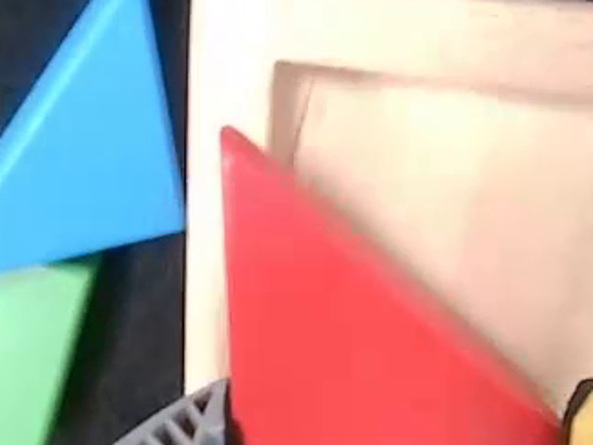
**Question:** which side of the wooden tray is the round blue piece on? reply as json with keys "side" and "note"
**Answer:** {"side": "left", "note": "the blue piece is pointed with straight edges, not round"}

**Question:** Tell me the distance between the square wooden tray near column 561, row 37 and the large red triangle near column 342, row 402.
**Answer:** 53 mm

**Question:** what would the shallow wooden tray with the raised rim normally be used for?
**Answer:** holding puzzle pieces

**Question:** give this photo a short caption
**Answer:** red triangle over a wooden tray

